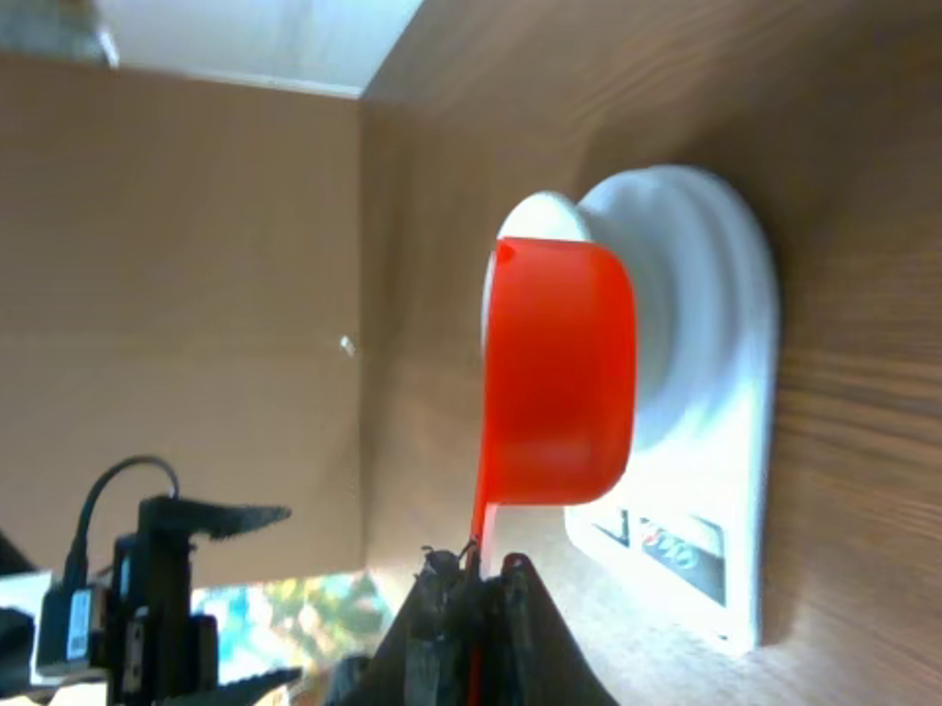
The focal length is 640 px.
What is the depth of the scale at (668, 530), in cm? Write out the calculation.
Actual size: about 22.8 cm
Edge pixels: (619, 176), (726, 652)
Size in the image = sqrt((726 - 619)^2 + (652 - 176)^2) = 488 px
Distance = focal length * actual size / size in the image = 640 * 22.8 / 488 = 29.9 cm
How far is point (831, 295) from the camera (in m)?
0.25
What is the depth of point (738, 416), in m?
0.27
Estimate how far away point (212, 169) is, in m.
1.00
